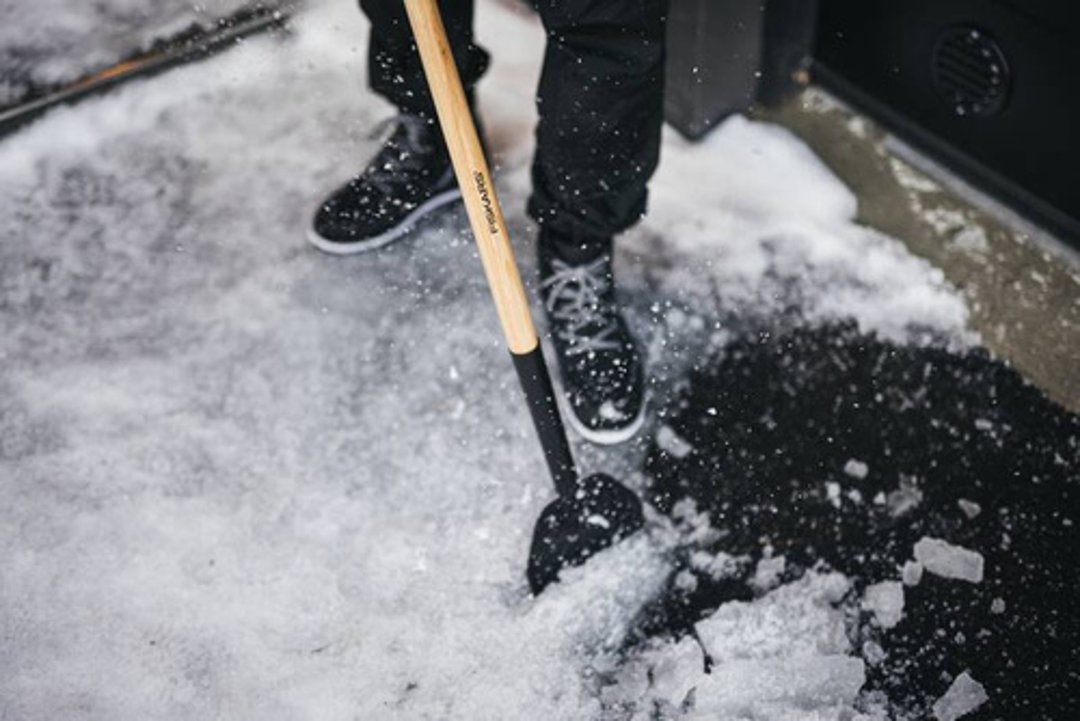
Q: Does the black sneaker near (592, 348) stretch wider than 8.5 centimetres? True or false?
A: true
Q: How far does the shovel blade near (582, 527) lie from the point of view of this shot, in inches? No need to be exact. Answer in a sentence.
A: Seen from the camera, the shovel blade near (582, 527) lies at a depth of 72 inches.
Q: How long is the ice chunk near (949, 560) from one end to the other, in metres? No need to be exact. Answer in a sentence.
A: The longest side of the ice chunk near (949, 560) is approximately 0.09 metres.
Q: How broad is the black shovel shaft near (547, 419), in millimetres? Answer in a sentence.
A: To grasp the black shovel shaft near (547, 419), the gripper must open about 34 millimetres.
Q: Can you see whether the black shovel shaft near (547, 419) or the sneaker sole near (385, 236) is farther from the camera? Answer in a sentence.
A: Of the black shovel shaft near (547, 419) and the sneaker sole near (385, 236), the more distant from the viewpoint is the sneaker sole.
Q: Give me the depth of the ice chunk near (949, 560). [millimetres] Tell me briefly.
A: The ice chunk near (949, 560) sits 1835 millimetres from the camera.
